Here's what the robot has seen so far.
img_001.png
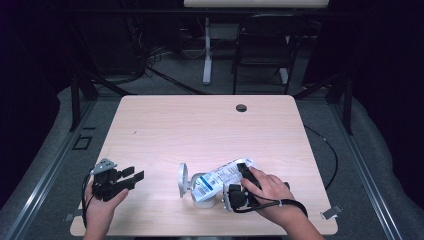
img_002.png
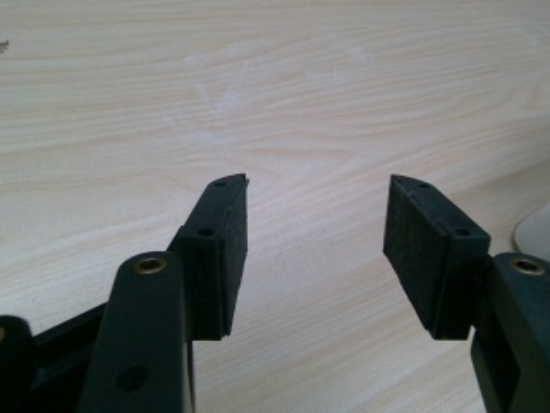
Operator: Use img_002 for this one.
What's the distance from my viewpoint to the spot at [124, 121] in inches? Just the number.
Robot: 8.9
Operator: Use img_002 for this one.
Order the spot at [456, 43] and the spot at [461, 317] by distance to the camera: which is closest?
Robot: spot at [461, 317]
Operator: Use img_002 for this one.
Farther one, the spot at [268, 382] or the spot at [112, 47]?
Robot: spot at [112, 47]
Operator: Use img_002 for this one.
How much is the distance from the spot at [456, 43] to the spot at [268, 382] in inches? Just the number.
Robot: 14.5
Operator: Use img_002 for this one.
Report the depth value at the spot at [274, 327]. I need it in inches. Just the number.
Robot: 6.9
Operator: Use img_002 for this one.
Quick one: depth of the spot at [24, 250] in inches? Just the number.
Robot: 6.8
